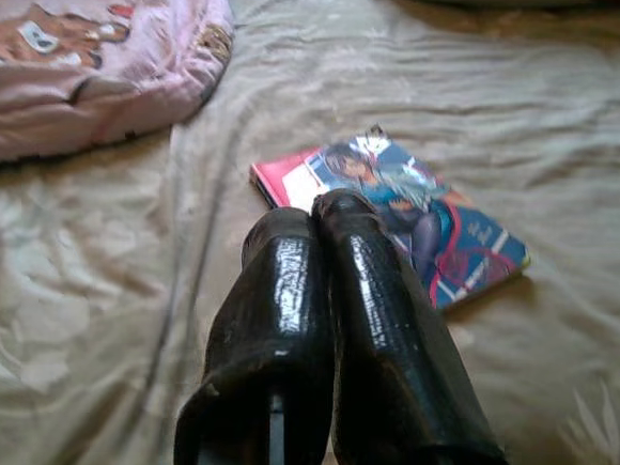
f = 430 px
the spot at (242, 226) vs the spot at (528, 70), which is further away
Looks like the spot at (528, 70).
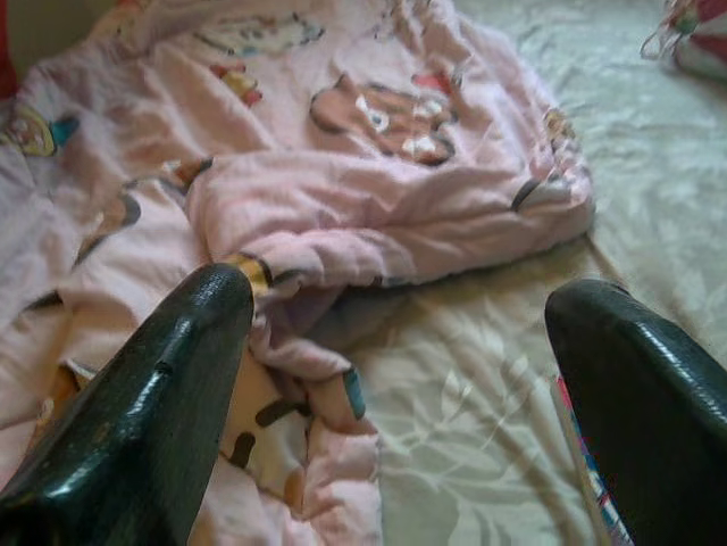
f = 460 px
the spot at (511, 485) vs the spot at (615, 254), which is further away
Looks like the spot at (615, 254).
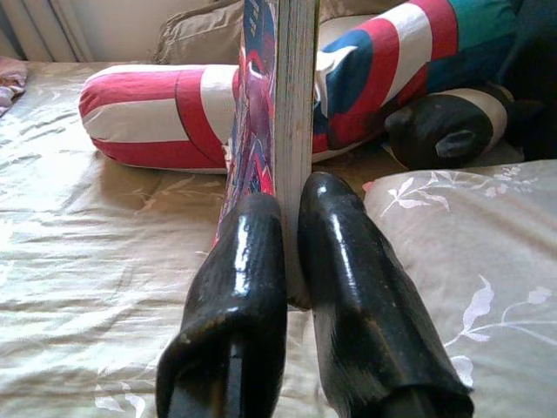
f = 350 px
the spot at (16, 205) vs the spot at (108, 248), which is further away
Looks like the spot at (16, 205).
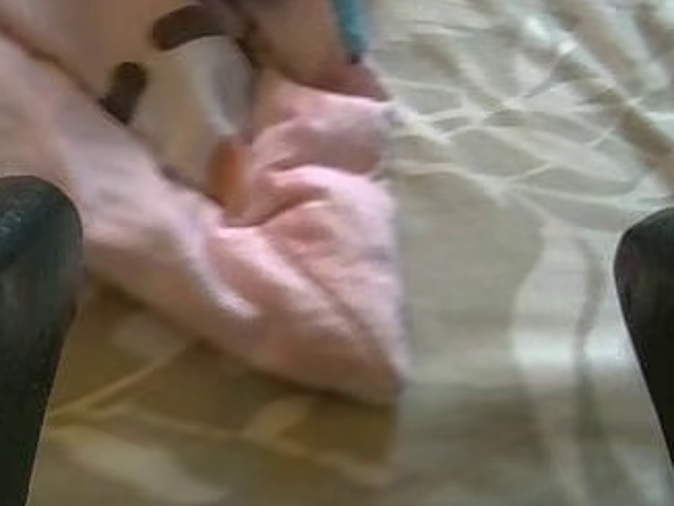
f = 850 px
the spot at (127, 488) vs the spot at (32, 263), which is further away
Looks like the spot at (127, 488).
